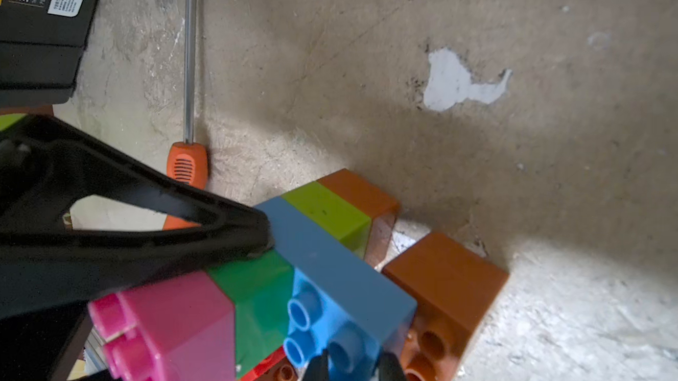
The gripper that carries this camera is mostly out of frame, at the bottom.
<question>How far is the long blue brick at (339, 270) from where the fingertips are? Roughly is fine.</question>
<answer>26 mm</answer>
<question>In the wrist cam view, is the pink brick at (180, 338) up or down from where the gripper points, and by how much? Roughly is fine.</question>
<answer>up by 21 mm</answer>
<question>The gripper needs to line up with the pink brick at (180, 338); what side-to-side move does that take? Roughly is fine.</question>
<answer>left by 40 mm</answer>
